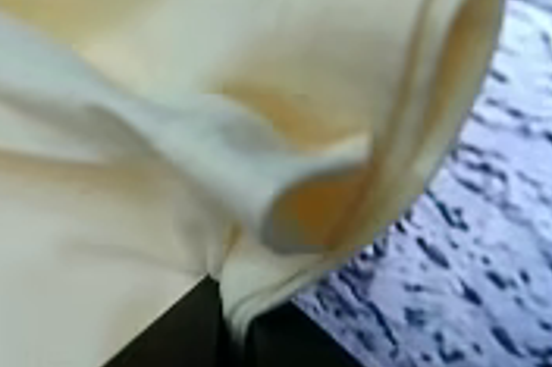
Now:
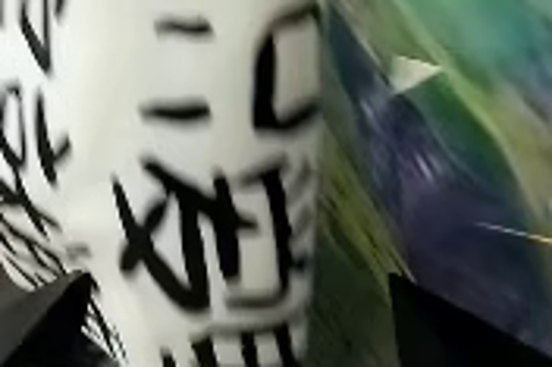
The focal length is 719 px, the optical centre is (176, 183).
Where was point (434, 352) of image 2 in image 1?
on the gripper
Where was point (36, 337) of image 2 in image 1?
on the gripper
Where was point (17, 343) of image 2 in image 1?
on the gripper
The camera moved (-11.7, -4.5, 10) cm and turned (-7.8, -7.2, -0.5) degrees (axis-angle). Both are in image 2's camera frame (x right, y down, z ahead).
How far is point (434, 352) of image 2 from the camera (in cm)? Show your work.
Match in image 1: it moves with the camera, so can't triangulate
Estimated depth ≈ 13.7 cm
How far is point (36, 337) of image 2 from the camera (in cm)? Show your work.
Match in image 1: it moves with the camera, so can't triangulate
Estimated depth ≈ 13.5 cm
